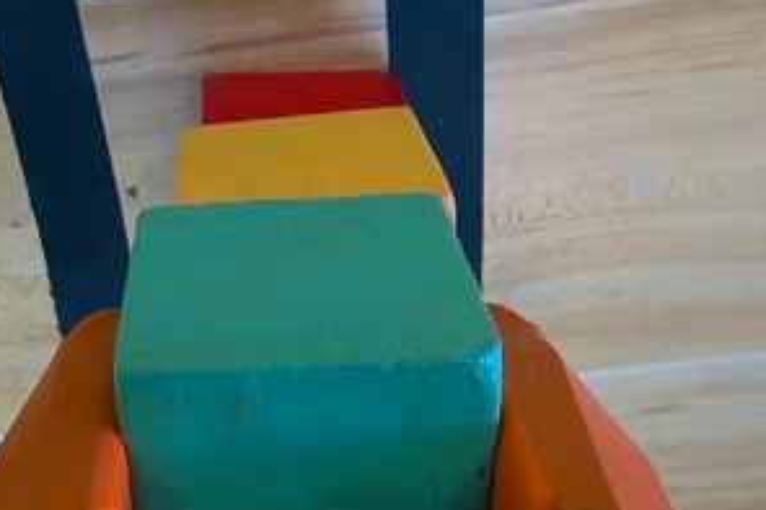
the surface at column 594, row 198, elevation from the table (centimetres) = 0
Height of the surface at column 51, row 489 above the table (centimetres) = 13
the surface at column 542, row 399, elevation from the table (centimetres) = 12
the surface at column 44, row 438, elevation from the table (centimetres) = 12
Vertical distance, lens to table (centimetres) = 21
